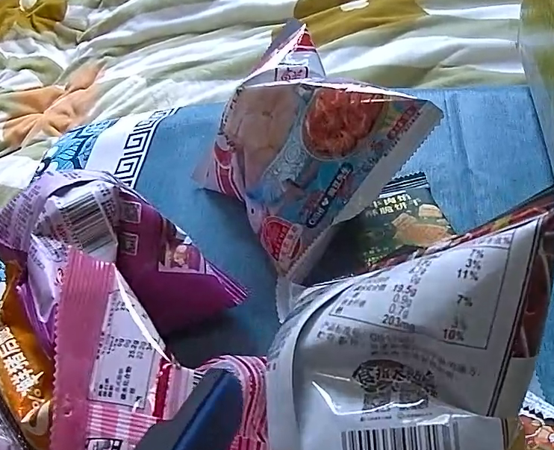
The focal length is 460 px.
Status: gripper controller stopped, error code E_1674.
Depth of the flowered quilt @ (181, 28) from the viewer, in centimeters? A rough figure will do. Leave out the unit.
84
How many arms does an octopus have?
Eight arms
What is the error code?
E_1674
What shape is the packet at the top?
Pyramid-like, with pointed corners
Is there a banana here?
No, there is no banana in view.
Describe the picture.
Several colorful snack packets lie on a blue cloth over a flower-patterned quilt, with a dark blue object at the bottom edge.
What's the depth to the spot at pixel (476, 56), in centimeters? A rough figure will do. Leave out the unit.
55
